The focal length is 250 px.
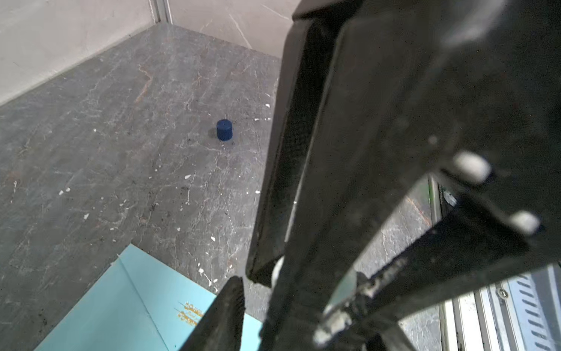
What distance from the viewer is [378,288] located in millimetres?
65

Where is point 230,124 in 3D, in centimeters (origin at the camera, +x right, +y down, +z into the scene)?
(-8.2, -8.3, 42.3)

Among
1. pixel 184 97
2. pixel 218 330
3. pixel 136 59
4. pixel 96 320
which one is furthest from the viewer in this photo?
pixel 136 59

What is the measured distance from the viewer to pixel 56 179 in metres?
0.36

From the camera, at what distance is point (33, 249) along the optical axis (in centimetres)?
30.9

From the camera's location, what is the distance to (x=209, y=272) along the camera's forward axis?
0.31 m

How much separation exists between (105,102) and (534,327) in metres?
0.70

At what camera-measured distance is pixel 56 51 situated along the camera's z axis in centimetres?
49.8

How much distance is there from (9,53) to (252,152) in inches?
17.48

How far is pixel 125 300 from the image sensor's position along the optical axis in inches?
11.28

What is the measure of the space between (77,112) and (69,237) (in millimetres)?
226

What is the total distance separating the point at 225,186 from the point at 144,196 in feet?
0.35

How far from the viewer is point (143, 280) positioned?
0.30m

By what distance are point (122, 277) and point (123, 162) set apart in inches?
6.37

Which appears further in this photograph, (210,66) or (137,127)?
(210,66)

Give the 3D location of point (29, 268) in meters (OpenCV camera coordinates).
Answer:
(-0.266, 0.091, 0.298)

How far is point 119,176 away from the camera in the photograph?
0.37 m

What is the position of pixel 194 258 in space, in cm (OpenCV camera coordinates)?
(-10.0, 9.0, 31.7)

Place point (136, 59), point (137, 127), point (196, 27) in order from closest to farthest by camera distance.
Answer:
1. point (137, 127)
2. point (136, 59)
3. point (196, 27)

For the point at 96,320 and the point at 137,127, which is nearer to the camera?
the point at 96,320

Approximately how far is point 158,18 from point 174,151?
49.6 cm

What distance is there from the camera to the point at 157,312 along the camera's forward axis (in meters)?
0.28

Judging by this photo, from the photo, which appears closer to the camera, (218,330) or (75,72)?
(218,330)
